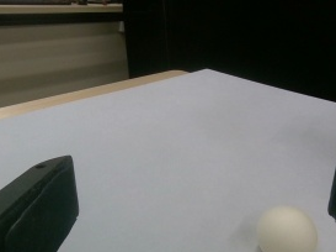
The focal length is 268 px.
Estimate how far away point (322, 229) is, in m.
0.22
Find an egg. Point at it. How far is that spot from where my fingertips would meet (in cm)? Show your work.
Where the fingertips would meet: at (198, 166), depth ≈ 11.4 cm
Egg: at (287, 236), depth ≈ 17.6 cm
Forward = object depth − fingertip depth = 17.6 − 11.4 = 6.2 cm
Right of the fingertips ≈ 6.4 cm
Down from the fingertips ≈ 5.0 cm
Total distance = √(forward² + right² + down²) = √(6.2² + 6.4² + 5.0²) = 10.2 cm
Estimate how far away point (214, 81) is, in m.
0.56
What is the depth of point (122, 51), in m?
1.77
